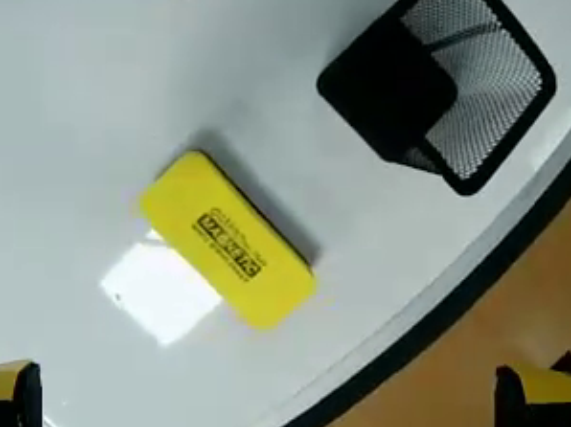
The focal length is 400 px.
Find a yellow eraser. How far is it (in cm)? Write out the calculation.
Position in the image: (192, 205)
Opposite edges: (162, 173), (290, 310)
Size in the image = √((290 - 162)² + (310 - 173)²) = 187 px
Actual size ≈ 10.9 cm
Depth = focal length · actual size / size in the image = 400 · 10.9 / 187 = 23.3 cm
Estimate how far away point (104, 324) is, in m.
0.259
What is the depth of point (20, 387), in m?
0.071
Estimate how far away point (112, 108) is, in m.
0.234
